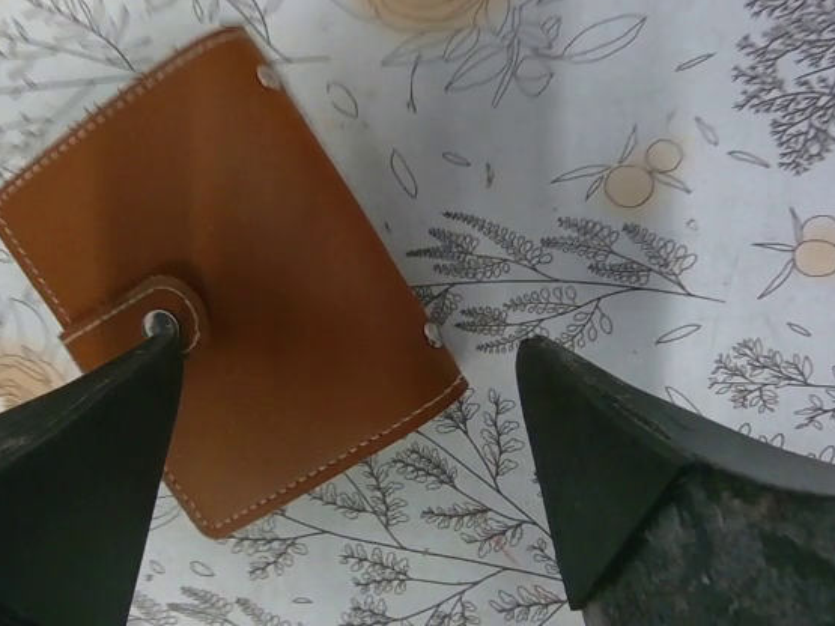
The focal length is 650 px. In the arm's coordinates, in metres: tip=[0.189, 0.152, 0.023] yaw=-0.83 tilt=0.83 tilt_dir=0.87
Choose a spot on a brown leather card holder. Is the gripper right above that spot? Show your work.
Brown leather card holder: at (184, 212)
Going straight down, the gripper lands at: (350, 350)
Gap right in the image ≈ -0.039 m
Gap up in the image ≈ 0.033 m
Image right, in the arm's axes = (cos(yaw), sin(yaw)) = (cos(-0.83), sin(-0.83)) = (0.675, -0.738)
Image up, in the arm's axes = (-sin(yaw), cos(yaw)) = (0.738, 0.675)
Move = gap right × image right + gap up × image up = -0.039 × (0.675, -0.738) + 0.033 × (0.738, 0.675) = (-0.002, 0.051) m
New position = tip + move = (0.189, 0.152) + (-0.002, 0.051) = (0.187, 0.203) m
Length of the move = √((-0.002)² + 0.051²) = 0.051 m
Lined up (within 0.02 m)? 0.051 ≥ 0.02, so no
